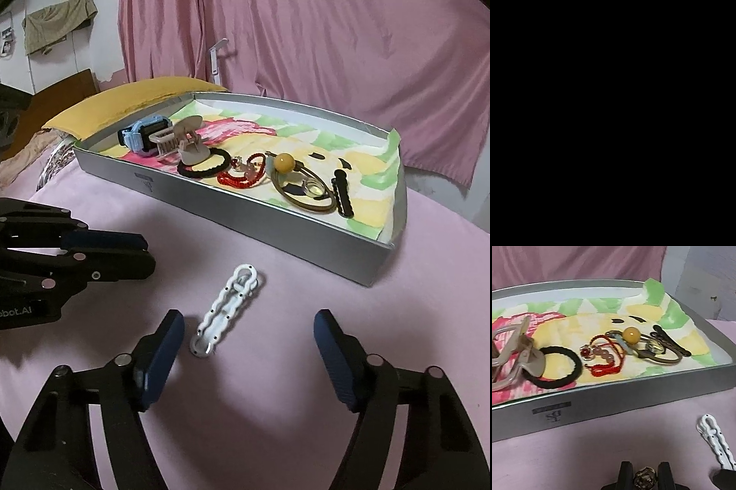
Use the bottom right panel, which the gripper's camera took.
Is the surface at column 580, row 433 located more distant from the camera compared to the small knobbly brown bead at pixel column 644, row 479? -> yep
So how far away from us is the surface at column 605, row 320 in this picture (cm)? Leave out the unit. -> 27.0
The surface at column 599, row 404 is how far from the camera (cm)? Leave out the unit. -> 13.4
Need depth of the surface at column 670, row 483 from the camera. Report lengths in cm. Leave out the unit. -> 8.4
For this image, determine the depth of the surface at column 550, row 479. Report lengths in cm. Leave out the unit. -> 10.8
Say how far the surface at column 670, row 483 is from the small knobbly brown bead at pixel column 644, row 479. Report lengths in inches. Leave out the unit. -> 1.1
